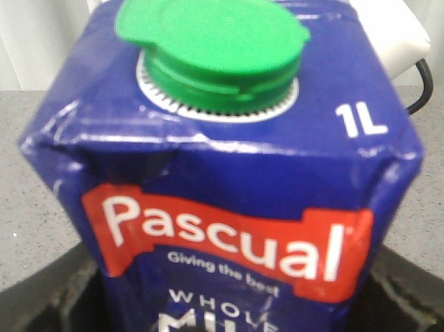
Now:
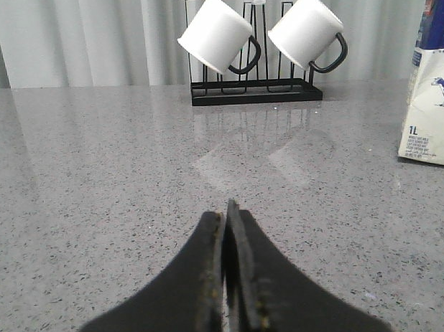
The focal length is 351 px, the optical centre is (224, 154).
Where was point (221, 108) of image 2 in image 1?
hidden
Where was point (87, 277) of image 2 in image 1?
out of view
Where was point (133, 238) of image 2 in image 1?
out of view
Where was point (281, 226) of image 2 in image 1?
out of view
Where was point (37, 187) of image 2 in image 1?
out of view
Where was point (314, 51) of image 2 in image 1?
hidden
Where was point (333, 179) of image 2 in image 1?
out of view
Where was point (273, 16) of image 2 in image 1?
out of view
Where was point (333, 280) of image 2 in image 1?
out of view
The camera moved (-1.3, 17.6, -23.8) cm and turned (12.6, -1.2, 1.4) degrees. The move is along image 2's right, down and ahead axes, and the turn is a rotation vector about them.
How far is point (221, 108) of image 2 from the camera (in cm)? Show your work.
Match in image 1: hidden, so can't triangulate
Depth by eye ≈ 57.9 cm
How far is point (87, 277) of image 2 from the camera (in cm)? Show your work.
Match in image 1: out of view, so can't triangulate
Depth by eye ≈ 22.6 cm
